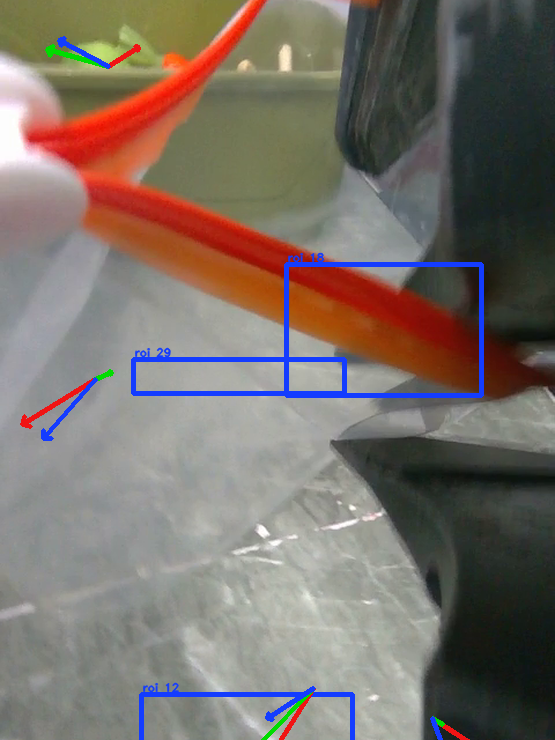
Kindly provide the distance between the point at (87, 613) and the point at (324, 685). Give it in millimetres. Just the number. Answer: 130
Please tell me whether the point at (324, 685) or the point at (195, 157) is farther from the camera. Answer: point at (195, 157)
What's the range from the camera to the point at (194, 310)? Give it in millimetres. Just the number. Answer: 437
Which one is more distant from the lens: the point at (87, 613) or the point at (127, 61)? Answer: point at (127, 61)
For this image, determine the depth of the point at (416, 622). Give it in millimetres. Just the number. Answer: 274
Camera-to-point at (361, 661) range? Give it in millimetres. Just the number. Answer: 258
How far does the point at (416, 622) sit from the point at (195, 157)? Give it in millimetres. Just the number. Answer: 373
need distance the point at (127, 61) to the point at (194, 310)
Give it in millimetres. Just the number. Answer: 303
